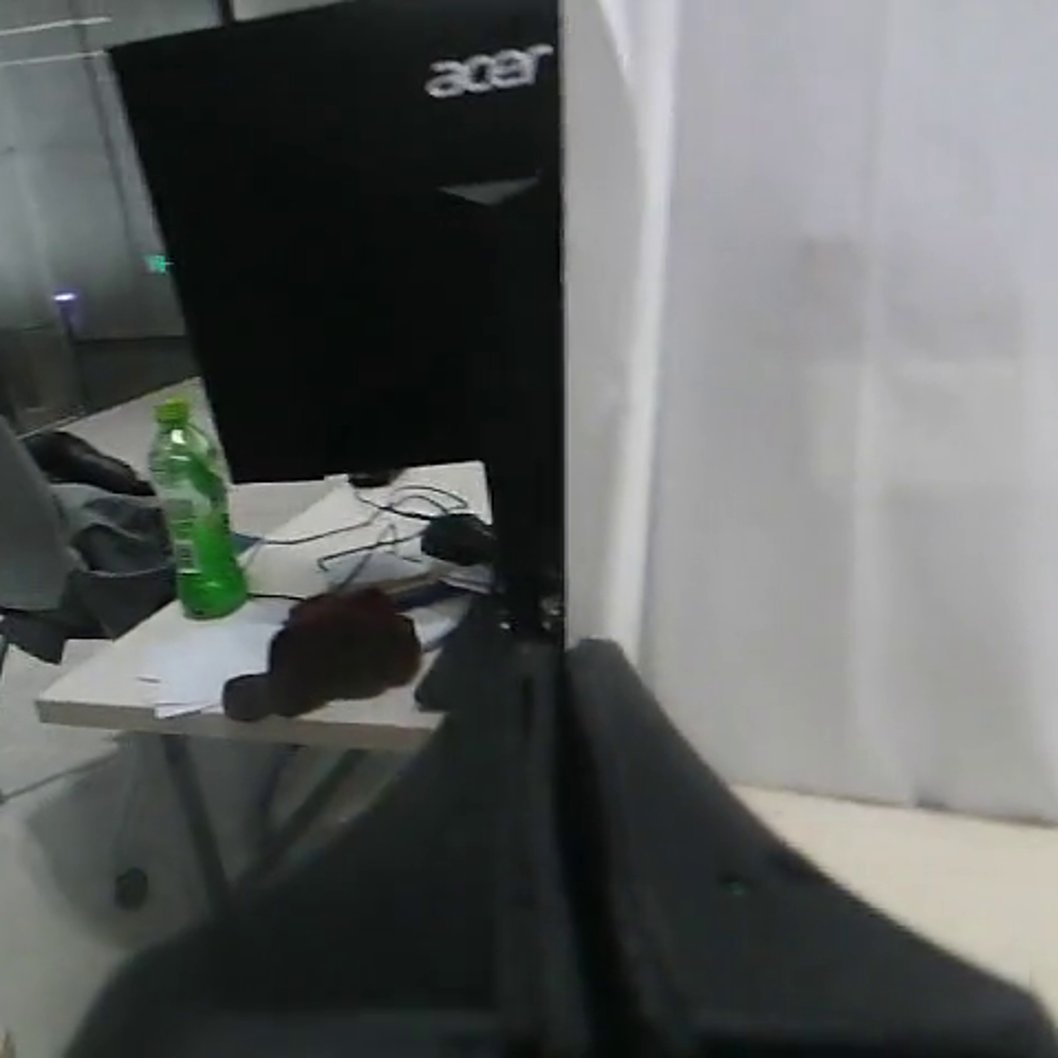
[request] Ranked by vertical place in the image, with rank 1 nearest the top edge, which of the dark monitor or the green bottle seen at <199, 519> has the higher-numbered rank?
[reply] the green bottle
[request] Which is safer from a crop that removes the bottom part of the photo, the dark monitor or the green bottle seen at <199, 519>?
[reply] the dark monitor
